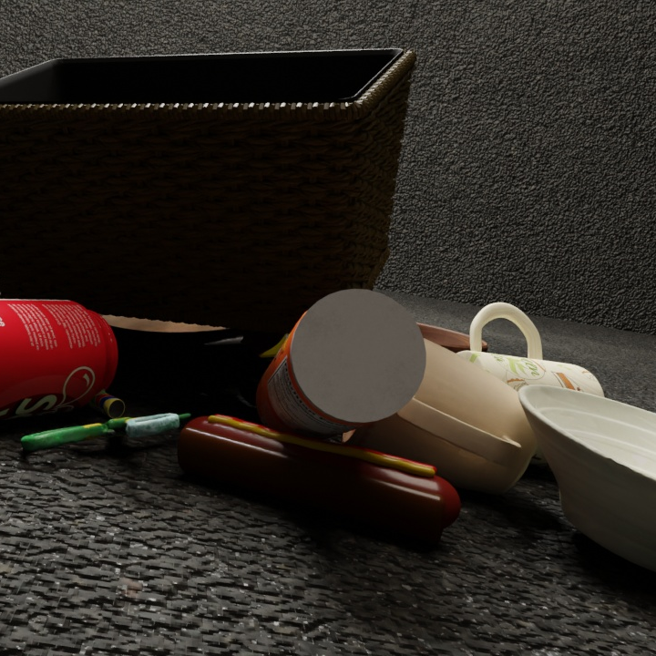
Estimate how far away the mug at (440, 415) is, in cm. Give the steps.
Opposite edges: (347, 434), (535, 449)
True span ≈ 11.8 cm
Span in the image = √((535 - 347)² + (449 - 434)²) = 189 px
Focal length ≈ 840 px
Depth = focal length × true span / span in the image = 840 × 11.8 / 189 = 52.4 cm
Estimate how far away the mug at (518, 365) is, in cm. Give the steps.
Opposite edges: (474, 318), (603, 396)
True span ≈ 11.2 cm
Span in the image = √((603 - 474)² + (396 - 318)²) = 151 px
Depth = focal length × true span / span in the image = 840 × 11.2 / 151 = 62.3 cm
